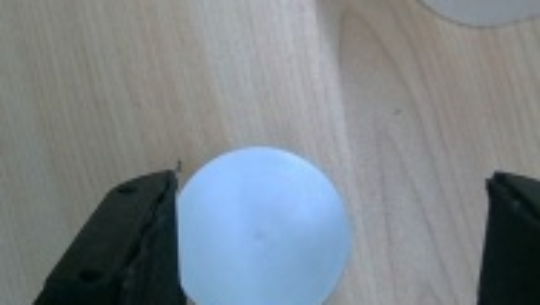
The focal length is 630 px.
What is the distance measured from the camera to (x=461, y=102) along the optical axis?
0.194 meters

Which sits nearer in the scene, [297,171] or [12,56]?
[297,171]

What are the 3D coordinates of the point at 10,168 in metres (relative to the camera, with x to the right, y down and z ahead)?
(-0.077, 0.005, 0.185)

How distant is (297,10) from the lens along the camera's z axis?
0.630 feet

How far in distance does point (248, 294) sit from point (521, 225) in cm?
6.5

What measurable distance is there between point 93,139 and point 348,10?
8.7cm

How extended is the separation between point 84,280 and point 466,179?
0.146 m

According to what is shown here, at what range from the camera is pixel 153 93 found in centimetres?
18.9

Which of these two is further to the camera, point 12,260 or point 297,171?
point 12,260

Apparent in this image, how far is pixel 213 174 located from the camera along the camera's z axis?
13.8 cm

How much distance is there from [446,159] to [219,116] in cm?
7.1

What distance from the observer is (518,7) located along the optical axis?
0.643ft

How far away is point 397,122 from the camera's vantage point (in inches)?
7.59

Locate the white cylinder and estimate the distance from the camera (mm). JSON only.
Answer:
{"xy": [265, 237], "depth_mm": 136}

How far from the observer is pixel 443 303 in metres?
0.191

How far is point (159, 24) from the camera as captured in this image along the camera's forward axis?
190 mm

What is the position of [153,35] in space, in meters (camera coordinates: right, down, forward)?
(-0.035, -0.035, 0.189)
